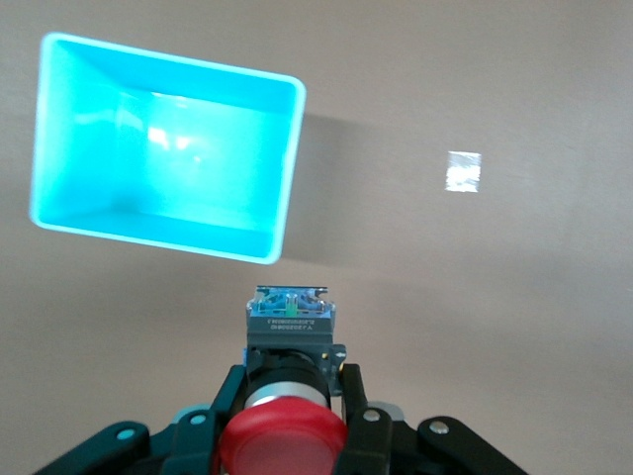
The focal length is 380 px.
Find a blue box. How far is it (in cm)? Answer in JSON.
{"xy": [165, 150], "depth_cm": 28.5}
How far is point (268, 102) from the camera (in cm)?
25.9
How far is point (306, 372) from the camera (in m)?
0.131
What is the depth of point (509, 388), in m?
0.321
